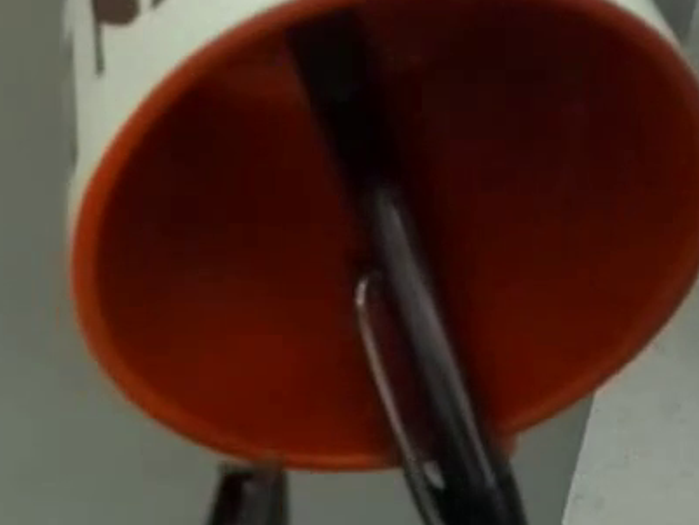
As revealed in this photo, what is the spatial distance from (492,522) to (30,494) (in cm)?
18.9

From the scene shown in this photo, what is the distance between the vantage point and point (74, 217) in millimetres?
149

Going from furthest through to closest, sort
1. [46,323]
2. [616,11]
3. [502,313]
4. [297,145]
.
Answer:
1. [46,323]
2. [297,145]
3. [502,313]
4. [616,11]

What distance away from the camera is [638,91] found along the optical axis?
16.4cm

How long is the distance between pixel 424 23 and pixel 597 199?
47 millimetres

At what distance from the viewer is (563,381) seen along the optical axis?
0.185 m

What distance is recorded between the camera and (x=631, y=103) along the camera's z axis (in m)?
0.168

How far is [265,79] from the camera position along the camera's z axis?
21.6cm

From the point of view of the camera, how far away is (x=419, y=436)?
0.182 meters

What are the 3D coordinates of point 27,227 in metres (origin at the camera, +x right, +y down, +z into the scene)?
(-0.068, -0.007, 0.273)

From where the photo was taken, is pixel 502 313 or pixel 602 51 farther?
pixel 502 313

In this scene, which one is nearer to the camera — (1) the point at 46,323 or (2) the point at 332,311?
(2) the point at 332,311

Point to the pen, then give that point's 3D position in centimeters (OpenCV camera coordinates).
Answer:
(426, 304), at (1.1, 0.6, 18.3)

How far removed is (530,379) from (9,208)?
5.13 inches

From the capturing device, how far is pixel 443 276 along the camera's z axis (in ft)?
0.617

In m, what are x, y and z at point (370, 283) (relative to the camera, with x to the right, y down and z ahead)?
(0.003, 0.003, 0.187)

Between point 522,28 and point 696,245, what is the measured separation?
4.8 centimetres

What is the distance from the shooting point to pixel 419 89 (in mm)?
207
